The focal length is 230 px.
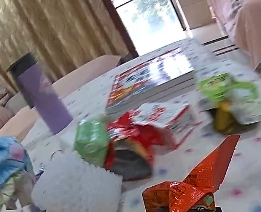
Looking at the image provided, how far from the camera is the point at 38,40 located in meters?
2.387

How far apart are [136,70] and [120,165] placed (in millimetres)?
303

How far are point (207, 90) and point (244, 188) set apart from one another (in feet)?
0.503

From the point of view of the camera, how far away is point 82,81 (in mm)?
1742

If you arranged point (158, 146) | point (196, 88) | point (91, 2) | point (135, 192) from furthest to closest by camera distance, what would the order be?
point (91, 2) → point (196, 88) → point (158, 146) → point (135, 192)

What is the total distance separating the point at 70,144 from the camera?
11.31 inches

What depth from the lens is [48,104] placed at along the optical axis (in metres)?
0.510

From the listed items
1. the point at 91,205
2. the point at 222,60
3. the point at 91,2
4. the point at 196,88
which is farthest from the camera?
the point at 91,2

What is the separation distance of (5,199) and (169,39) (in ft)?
11.433

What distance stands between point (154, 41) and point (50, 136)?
3307 millimetres

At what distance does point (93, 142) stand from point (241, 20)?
1321 millimetres

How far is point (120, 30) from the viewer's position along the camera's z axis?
92.47 inches

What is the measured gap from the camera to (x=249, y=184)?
6.43 inches

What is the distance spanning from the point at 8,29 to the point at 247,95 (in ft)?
9.173

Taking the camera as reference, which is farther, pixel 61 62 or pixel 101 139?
pixel 61 62

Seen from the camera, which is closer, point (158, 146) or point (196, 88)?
point (158, 146)

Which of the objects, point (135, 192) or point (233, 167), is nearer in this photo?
point (233, 167)

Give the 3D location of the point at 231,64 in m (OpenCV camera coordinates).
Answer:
(0.168, -0.076, 0.373)

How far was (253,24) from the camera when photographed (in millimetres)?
1162

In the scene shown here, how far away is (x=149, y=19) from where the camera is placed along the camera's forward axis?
3595 millimetres

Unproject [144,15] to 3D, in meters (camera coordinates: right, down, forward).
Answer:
(0.154, -1.453, 3.583)

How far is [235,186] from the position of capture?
0.170 meters

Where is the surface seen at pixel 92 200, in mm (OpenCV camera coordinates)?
(-34, 74, 179)
